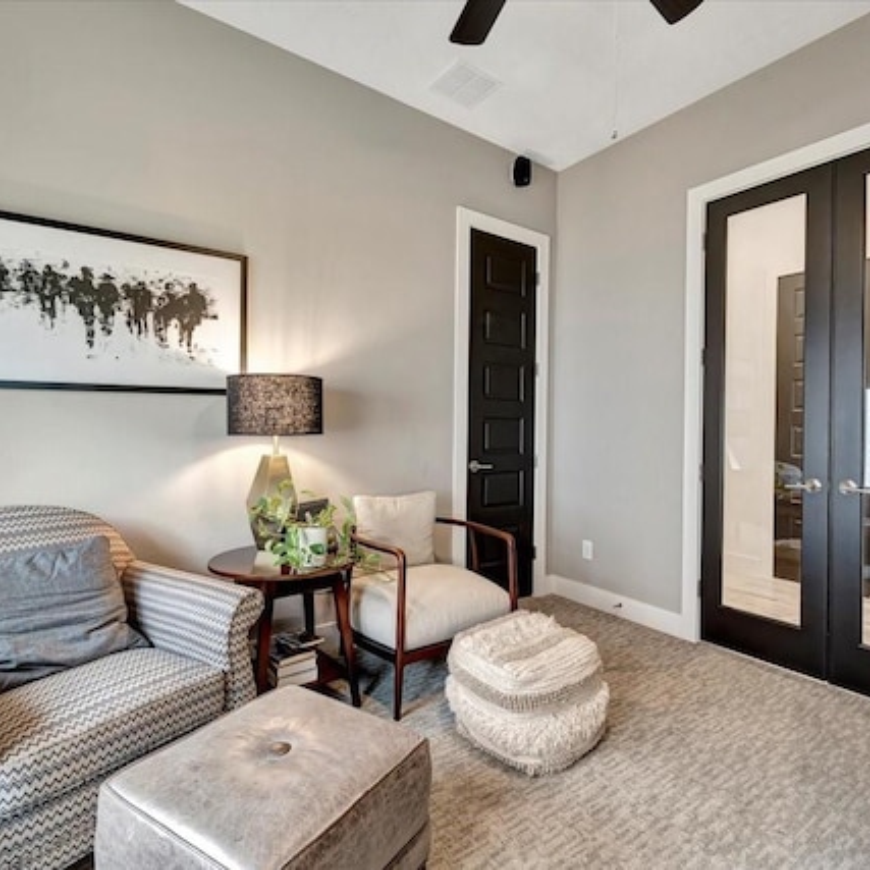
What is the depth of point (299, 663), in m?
2.46
